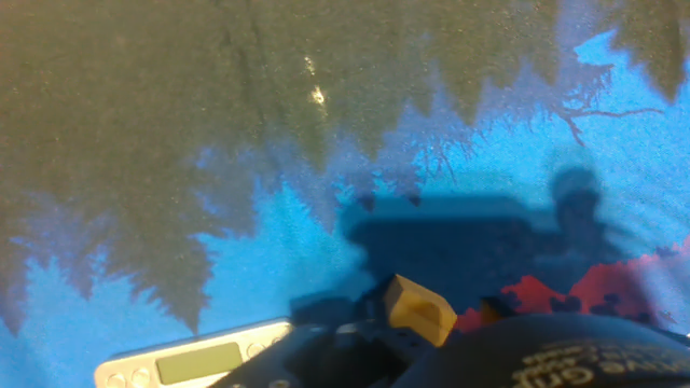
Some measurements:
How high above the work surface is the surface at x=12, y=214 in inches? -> around 0.0 inches
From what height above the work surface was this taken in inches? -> around 10.1 inches
